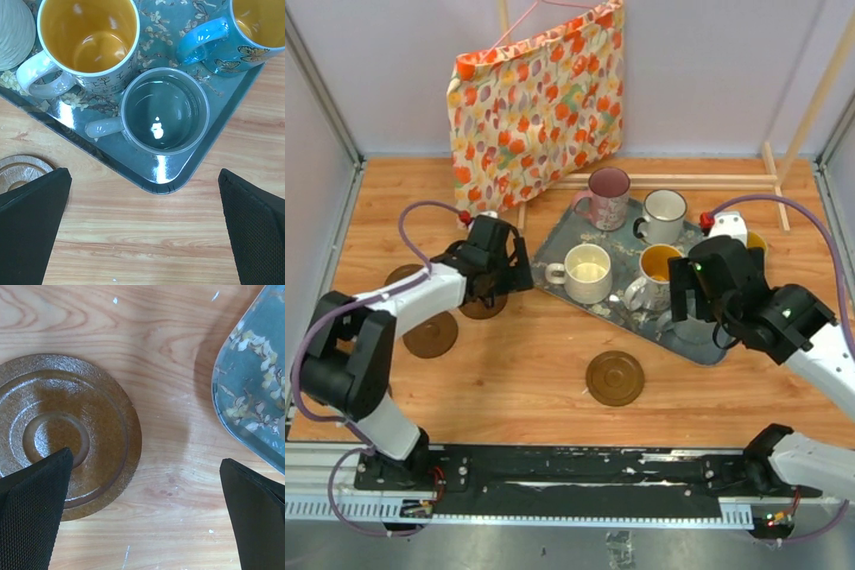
the yellow-inside white cup at 87,39 forward offset from the jaw tips along the gripper's axis (cm) = 22.4
the grey cup at 165,112 vs the blue-handled cup at 258,26 gripper proximity = grey cup
the yellow-inside white cup at 87,39 horizontal side vs hand = left
